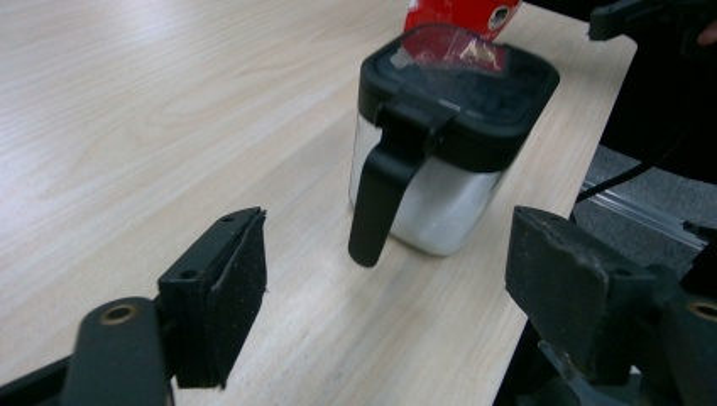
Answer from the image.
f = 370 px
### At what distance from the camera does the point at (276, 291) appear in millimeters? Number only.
180

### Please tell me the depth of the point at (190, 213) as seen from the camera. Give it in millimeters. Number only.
202

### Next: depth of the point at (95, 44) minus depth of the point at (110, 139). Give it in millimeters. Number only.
65

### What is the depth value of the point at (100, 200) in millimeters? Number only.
201

